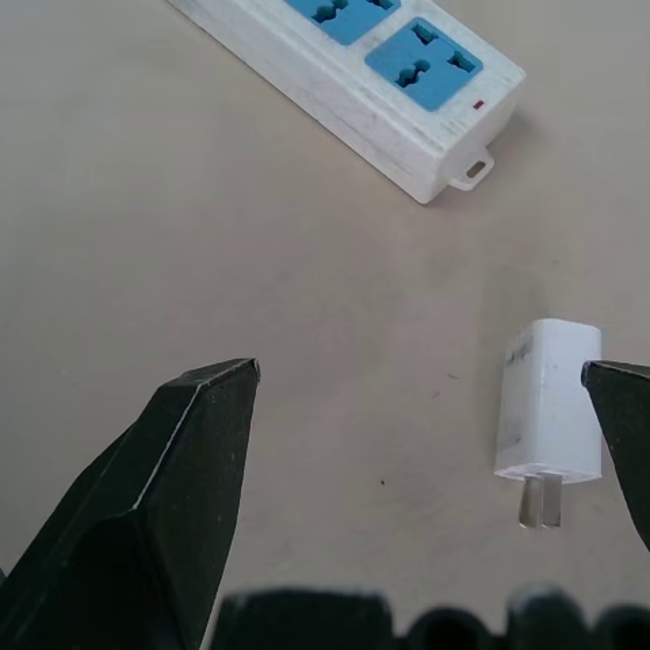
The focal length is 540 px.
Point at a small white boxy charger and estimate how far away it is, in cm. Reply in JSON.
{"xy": [550, 443], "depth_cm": 15.2}
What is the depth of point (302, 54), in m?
0.194
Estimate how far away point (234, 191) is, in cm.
20.8
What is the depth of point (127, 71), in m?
0.221
